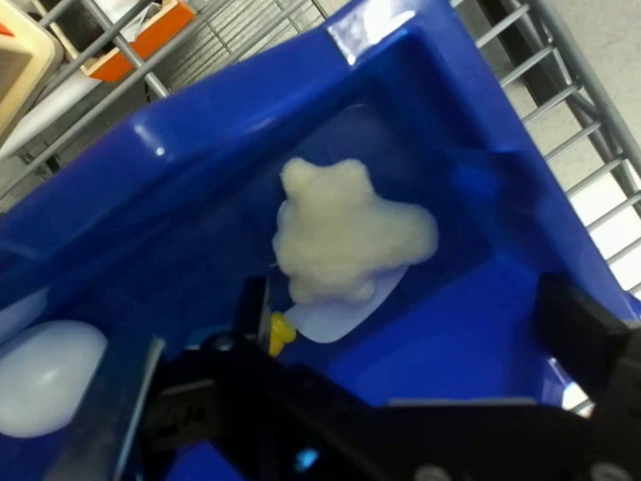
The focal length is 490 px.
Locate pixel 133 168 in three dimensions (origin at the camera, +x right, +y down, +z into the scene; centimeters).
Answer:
(-4.8, -1.9, 12.6)

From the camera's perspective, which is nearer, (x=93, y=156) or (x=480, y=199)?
(x=93, y=156)

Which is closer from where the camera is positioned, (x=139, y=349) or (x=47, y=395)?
(x=139, y=349)

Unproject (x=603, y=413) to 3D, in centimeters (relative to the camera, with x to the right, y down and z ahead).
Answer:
(4.8, 3.0, 8.4)

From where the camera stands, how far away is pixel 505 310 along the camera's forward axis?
0.186 metres

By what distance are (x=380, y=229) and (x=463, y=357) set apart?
0.189 feet

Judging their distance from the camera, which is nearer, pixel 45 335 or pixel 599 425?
pixel 599 425

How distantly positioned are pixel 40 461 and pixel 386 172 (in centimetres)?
22.6

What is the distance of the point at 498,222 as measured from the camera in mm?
185

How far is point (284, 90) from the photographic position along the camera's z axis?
0.139 meters

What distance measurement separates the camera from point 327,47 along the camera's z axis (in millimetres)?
141

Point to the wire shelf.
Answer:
(631,157)

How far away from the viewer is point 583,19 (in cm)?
89.8

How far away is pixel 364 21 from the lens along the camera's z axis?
13.7cm

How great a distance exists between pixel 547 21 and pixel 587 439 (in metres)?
0.190

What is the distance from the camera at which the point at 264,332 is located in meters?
0.135

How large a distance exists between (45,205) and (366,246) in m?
0.109

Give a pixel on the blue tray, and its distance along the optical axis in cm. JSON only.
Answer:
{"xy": [111, 161], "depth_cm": 12.5}

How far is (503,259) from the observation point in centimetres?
19.7
